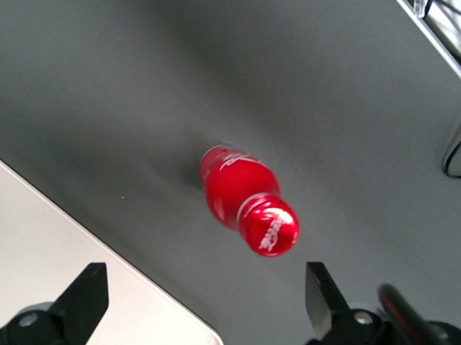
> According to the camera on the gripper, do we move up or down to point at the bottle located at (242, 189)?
Up.
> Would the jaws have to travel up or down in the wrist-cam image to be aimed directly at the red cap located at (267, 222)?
Up.
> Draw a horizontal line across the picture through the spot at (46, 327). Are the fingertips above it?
Yes.
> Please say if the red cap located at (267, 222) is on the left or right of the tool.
Right.
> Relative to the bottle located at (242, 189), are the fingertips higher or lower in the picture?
Lower.
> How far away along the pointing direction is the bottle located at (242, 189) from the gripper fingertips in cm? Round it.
~5 centimeters.
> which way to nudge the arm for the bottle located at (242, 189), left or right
Right.
